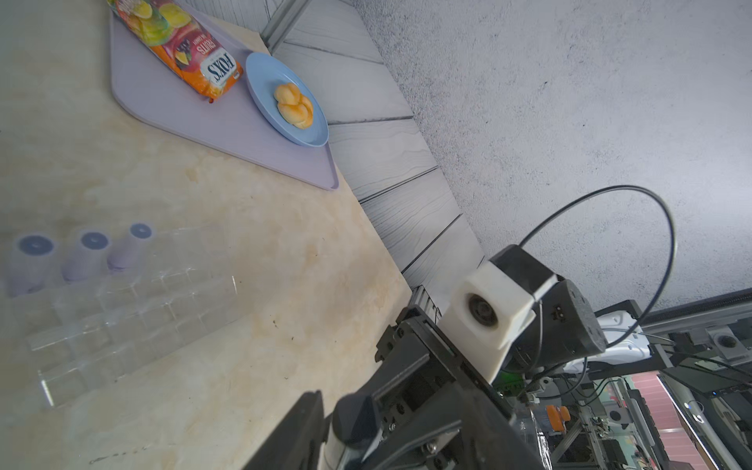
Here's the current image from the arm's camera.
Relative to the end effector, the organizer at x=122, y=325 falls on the left.
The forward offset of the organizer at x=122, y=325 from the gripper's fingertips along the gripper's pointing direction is 0.128m.
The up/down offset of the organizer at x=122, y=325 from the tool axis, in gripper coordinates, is 0.083m down.
